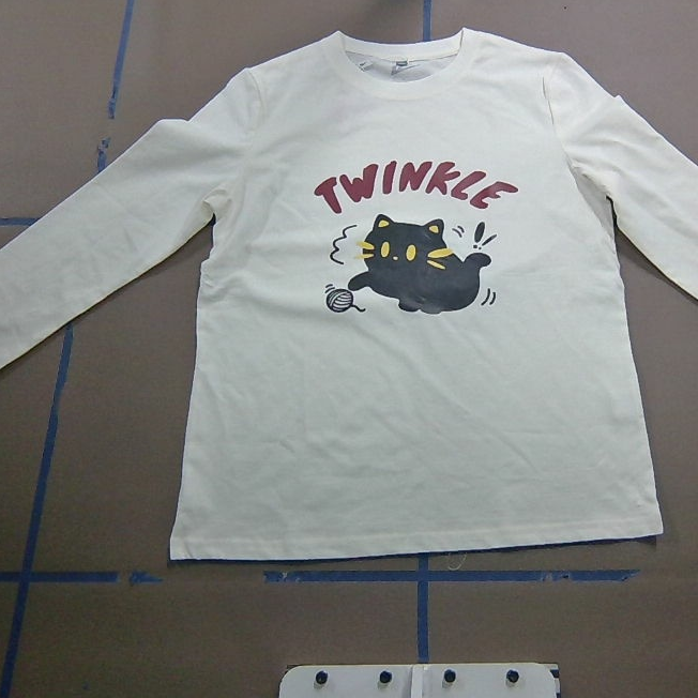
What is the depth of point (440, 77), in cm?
97.0
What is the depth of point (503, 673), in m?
0.717
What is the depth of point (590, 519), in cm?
77.9
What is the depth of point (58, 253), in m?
0.874
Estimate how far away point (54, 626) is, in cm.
73.8
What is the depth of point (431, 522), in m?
0.774
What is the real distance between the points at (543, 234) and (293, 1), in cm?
48.1
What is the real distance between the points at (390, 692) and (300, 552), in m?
0.158
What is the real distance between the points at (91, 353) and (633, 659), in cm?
65.6
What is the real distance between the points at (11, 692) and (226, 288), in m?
0.446
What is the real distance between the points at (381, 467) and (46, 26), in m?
0.741
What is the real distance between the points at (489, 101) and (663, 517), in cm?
54.2
